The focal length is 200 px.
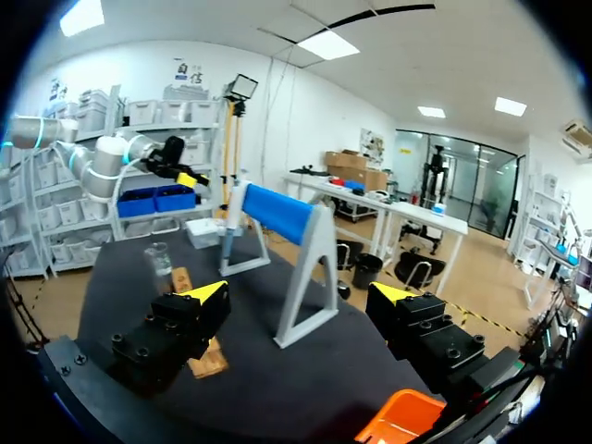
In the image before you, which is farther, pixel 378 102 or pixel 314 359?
pixel 378 102

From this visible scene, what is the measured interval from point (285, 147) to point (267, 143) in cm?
33.0

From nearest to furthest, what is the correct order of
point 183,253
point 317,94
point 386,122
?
point 183,253 → point 317,94 → point 386,122

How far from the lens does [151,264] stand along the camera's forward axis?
0.494 m

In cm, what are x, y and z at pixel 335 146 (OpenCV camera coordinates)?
(69.5, -136.6, 364.5)

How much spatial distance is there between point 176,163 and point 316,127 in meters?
3.185

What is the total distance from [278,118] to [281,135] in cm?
27.0

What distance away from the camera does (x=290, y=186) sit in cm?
311.4

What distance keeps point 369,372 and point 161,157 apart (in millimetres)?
672

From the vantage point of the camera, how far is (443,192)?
2.336m

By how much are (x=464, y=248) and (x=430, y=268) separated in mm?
2735

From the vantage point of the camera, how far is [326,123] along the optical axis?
10.973 ft

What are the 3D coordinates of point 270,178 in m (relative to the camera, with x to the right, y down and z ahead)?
(-0.451, -0.580, 2.935)

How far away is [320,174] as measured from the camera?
2486 millimetres

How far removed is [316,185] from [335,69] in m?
2.111

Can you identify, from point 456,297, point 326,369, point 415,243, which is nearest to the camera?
point 326,369

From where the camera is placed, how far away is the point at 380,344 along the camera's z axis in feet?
1.056

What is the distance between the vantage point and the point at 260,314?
403 mm

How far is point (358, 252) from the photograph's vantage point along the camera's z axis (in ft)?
4.289

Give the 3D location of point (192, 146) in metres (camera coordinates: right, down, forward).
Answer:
(-0.999, -0.646, 1.543)

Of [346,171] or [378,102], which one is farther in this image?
[378,102]

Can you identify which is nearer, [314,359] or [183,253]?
[314,359]

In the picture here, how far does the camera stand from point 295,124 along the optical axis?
2.924 m
